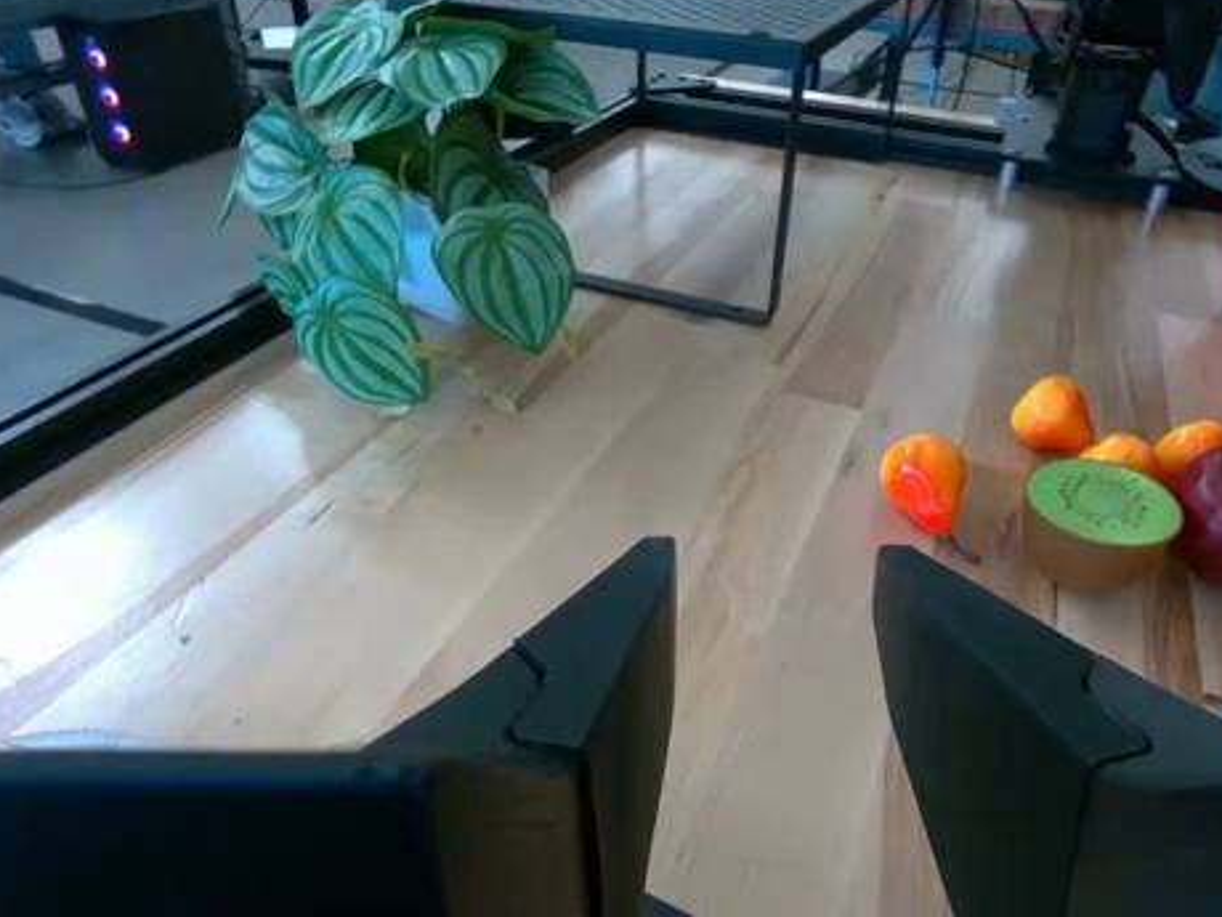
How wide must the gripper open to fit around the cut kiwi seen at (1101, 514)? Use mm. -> about 48 mm
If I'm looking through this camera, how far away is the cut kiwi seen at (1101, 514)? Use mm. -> about 285 mm
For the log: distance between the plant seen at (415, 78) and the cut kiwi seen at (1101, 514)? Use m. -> about 0.315 m
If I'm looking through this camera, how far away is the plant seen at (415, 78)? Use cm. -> about 35.6 cm
